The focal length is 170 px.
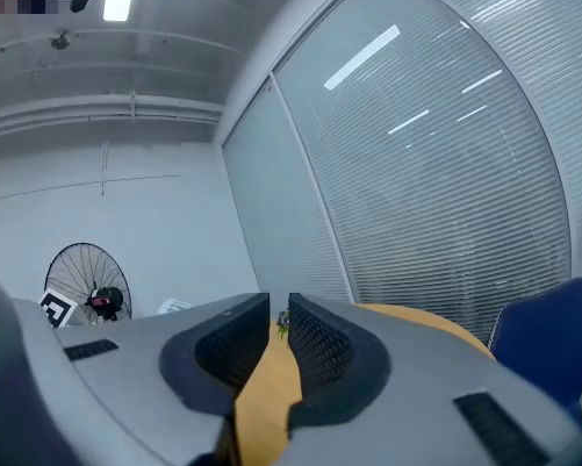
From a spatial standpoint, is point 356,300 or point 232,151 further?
point 232,151

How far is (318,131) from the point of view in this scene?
0.930 m

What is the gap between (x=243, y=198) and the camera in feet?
5.792

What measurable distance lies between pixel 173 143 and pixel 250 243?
64.02 inches

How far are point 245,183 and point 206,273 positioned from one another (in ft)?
3.340

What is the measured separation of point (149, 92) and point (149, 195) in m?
1.491

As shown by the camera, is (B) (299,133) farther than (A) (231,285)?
No

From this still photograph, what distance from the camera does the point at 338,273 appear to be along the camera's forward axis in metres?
1.070

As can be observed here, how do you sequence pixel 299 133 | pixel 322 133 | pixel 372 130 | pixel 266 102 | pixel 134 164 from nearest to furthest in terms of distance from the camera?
pixel 372 130 → pixel 322 133 → pixel 299 133 → pixel 266 102 → pixel 134 164

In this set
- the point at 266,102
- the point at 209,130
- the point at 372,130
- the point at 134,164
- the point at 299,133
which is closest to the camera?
the point at 372,130

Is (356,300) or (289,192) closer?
(356,300)

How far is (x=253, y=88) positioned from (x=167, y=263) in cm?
186.1

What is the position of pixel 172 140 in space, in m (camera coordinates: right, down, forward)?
(-1.534, -1.157, 1.769)

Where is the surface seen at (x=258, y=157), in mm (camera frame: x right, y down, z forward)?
(-284, -657, 1417)

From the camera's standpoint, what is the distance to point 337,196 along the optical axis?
3.145ft

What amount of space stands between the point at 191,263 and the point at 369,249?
162.4 centimetres

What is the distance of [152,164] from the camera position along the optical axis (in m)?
1.593

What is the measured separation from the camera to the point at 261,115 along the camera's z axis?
4.151ft

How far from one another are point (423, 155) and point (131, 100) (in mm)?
2308

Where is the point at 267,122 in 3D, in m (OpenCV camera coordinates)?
(-0.184, -0.888, 1.230)

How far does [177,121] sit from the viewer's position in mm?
1843

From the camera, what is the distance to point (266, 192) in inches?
56.67

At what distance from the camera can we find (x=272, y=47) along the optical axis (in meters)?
0.940
